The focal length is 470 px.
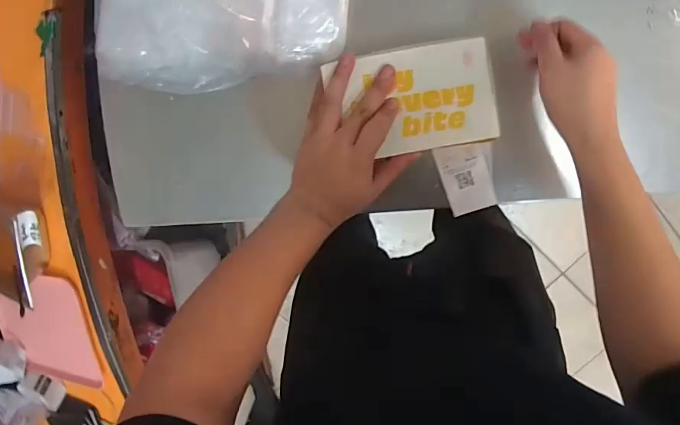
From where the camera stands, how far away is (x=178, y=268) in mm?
1204

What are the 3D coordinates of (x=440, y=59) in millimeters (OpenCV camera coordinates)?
(101, -162, 469)

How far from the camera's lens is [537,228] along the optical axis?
1.44 meters

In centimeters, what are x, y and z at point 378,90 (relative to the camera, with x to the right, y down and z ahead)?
(3.7, -12.7, 47.9)

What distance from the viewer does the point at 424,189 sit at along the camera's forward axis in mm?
565

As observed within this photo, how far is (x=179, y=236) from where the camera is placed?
1.26 meters

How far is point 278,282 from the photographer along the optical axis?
1.491 feet

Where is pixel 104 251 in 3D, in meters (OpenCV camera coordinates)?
(-0.428, 0.071, 0.762)

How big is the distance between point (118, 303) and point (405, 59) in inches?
26.92

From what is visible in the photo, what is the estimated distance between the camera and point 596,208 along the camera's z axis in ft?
1.18

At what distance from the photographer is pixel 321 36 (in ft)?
1.64

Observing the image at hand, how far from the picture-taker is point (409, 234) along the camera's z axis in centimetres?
145.6

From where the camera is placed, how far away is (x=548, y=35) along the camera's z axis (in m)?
0.37
